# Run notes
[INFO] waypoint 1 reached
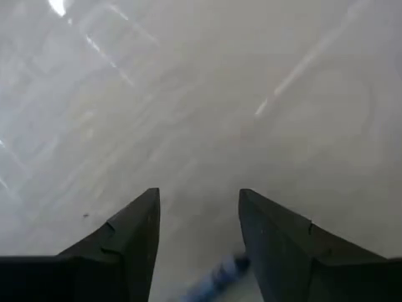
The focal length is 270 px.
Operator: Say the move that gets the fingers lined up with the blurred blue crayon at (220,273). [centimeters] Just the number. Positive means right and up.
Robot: (0.8, -3.1)
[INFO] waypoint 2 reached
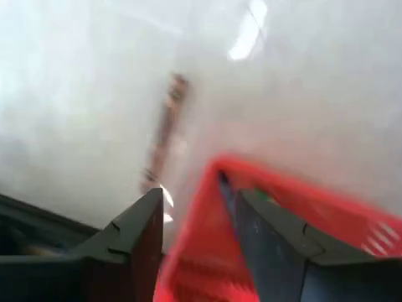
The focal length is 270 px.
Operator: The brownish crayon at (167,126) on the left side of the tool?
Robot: Yep
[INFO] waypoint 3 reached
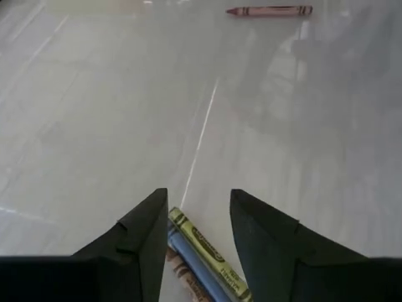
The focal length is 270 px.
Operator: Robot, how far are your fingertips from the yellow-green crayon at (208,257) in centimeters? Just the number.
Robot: 7.6
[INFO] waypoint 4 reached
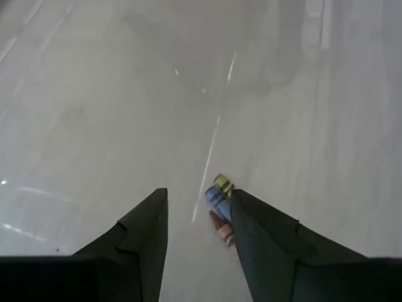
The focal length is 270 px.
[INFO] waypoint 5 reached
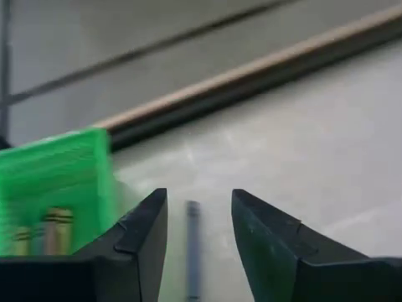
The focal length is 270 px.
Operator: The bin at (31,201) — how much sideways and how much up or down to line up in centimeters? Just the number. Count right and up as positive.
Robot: (-14.1, -6.8)
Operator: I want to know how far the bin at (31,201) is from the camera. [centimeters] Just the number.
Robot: 24.3
